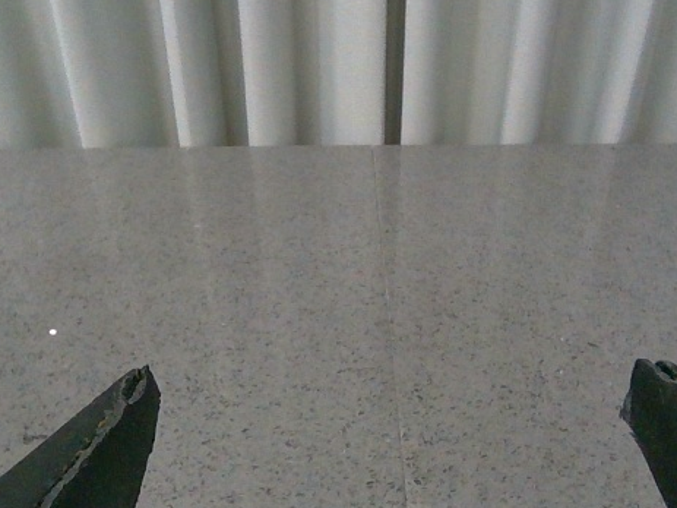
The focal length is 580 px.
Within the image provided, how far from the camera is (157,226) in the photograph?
1.612ft

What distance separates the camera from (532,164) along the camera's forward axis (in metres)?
0.612

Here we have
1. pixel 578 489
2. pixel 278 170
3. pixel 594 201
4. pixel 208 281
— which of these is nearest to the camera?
pixel 578 489

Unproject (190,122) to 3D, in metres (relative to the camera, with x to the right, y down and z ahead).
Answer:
(-0.171, -0.152, 0.669)

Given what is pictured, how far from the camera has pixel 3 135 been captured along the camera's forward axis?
67.9 cm

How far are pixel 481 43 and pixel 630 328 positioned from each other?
1.257 feet

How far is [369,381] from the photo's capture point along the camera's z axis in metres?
0.330

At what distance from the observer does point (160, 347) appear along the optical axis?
354 millimetres

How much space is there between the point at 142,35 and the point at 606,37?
1.684 ft

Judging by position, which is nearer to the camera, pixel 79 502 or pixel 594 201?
pixel 79 502

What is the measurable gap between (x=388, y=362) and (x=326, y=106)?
1.354 feet

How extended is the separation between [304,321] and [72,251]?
211 millimetres

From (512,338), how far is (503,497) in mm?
118

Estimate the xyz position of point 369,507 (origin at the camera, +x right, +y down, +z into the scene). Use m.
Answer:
(0.014, 0.113, 0.260)

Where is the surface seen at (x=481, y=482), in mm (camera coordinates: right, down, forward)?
(67, 106, 272)

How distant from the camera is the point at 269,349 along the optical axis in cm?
35.4

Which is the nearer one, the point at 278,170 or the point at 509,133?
the point at 278,170

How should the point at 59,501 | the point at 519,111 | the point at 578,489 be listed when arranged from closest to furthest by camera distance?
the point at 59,501
the point at 578,489
the point at 519,111

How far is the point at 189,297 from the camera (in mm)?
400

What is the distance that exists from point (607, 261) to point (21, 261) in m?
0.449

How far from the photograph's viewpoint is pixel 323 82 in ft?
2.186

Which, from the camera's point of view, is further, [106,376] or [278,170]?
[278,170]

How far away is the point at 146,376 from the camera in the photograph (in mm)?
98
